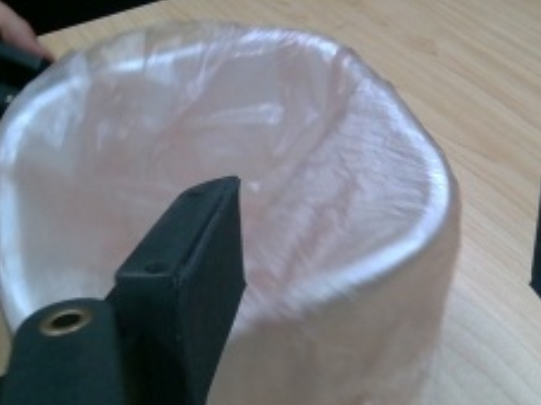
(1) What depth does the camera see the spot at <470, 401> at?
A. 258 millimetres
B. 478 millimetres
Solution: A.
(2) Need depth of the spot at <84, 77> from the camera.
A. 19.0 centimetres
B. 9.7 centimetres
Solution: A.
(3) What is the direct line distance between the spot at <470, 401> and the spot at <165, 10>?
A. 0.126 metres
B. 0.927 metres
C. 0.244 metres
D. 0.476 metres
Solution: D.
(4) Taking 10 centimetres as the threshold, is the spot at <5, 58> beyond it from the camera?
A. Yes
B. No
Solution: A.
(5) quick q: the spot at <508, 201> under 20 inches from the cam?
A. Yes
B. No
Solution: A.
